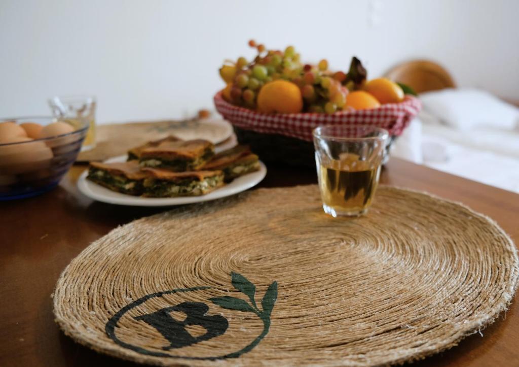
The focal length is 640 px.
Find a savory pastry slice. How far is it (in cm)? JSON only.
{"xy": [180, 182], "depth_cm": 82.1}
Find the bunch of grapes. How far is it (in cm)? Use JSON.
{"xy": [292, 71], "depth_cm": 97.0}
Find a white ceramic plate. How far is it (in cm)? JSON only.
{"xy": [166, 202], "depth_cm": 79.8}
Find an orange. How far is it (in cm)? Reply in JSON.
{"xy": [280, 98], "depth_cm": 92.1}
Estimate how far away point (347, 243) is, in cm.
71.9
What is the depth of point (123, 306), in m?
0.61
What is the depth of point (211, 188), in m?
0.83
